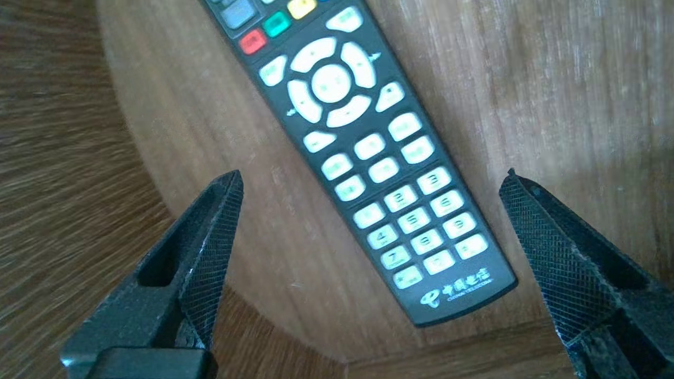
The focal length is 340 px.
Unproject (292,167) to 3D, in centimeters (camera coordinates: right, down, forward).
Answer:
(-2.0, -1.0, 15.5)

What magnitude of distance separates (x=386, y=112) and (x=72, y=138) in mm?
115

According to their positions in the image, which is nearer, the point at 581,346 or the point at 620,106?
the point at 581,346

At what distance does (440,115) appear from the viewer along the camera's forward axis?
0.464 feet

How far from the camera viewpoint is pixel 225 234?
9.6 cm

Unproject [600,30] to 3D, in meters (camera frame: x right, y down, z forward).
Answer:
(0.099, -0.060, 0.126)

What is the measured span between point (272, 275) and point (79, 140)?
3.96 inches

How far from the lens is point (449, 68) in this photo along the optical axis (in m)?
0.14

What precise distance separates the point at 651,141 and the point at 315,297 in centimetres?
16.5

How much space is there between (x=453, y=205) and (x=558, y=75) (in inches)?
2.61

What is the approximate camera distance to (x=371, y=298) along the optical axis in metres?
0.18

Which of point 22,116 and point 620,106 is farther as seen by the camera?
point 620,106

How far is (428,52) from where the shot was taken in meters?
0.13

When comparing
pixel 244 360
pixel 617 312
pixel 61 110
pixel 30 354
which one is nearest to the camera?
pixel 617 312

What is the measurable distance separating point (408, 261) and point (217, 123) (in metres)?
0.10

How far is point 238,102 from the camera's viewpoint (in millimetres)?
146

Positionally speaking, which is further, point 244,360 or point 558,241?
point 244,360

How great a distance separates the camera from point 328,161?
5.18 inches

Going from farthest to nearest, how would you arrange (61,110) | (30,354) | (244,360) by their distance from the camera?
(244,360) → (61,110) → (30,354)

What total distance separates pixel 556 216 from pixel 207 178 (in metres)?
0.14

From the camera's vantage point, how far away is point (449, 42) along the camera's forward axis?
13.1 centimetres

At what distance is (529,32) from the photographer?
0.13m

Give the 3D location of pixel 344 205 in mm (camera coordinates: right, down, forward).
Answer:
(3, 6, 137)
